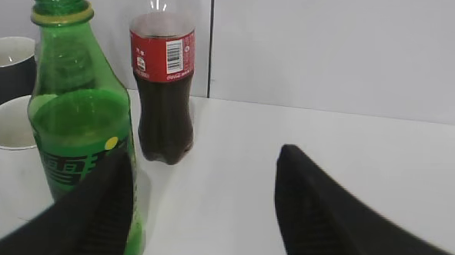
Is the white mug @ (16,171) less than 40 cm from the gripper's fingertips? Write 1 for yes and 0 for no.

1

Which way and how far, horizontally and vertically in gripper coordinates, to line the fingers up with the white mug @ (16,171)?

left 16.4 cm, then down 12.4 cm

